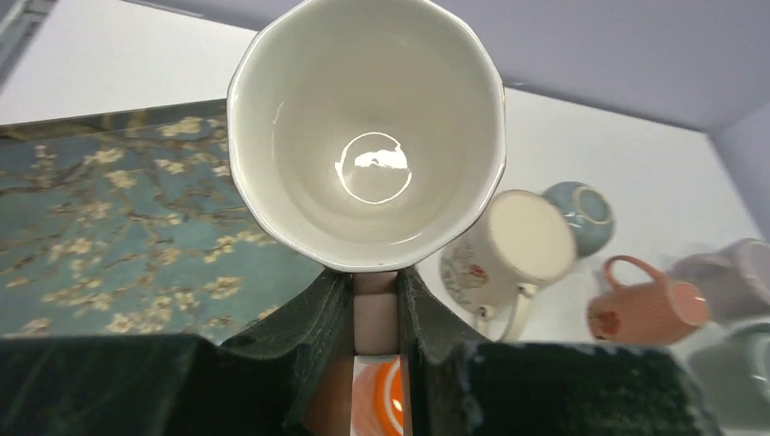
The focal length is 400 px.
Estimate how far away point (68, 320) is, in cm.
32.5
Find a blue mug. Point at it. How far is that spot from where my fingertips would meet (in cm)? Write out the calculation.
Where the fingertips would meet: pixel (377, 266), depth ≈ 14.9 cm
Blue mug: pixel (576, 199), depth ≈ 45.4 cm
Forward = object depth - fingertip depth = 45.4 - 14.9 = 30.5 cm
Right of the fingertips ≈ 22.0 cm
Down from the fingertips ≈ -4.3 cm
Straight-line distance = sqrt(forward^2 + right^2 + down^2) = sqrt(30.5^2 + 22.0^2 + (-4.3)^2) = 37.9 cm
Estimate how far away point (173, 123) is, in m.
0.445
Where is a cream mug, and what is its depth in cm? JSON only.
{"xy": [367, 117], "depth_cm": 14.5}
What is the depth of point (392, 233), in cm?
13.0
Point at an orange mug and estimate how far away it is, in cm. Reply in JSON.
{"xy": [650, 312], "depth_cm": 41.5}
